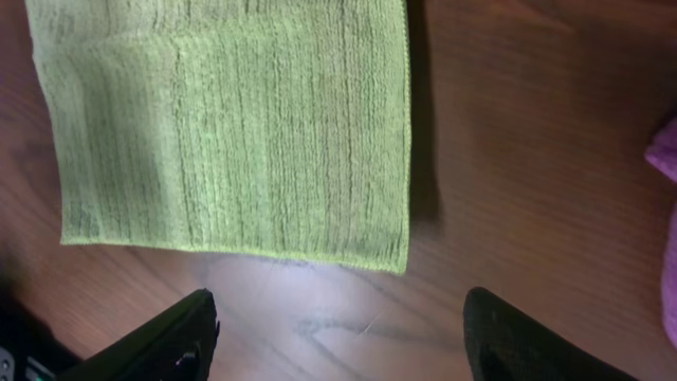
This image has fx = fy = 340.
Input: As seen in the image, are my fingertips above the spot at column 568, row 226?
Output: no
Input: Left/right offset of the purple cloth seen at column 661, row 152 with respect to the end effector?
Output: 5.9 in right
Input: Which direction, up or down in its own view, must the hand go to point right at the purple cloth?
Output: up
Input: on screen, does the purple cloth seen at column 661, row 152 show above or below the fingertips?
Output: above
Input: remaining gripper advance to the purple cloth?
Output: 3.1 in
